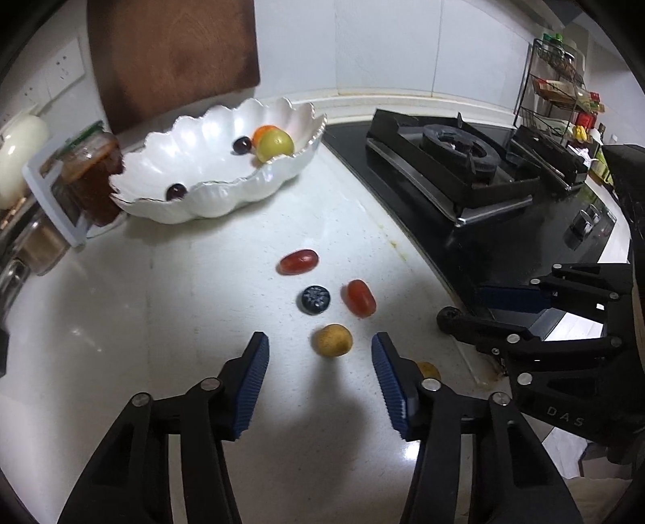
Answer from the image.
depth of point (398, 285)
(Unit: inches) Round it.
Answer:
approximately 8 inches
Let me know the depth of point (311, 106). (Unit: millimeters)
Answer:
approximately 293 millimeters
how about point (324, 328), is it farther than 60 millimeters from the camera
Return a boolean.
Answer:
true
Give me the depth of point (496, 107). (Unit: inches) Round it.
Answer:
approximately 21 inches
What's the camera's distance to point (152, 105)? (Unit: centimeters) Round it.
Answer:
approximately 27 centimeters
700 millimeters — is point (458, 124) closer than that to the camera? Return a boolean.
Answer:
true
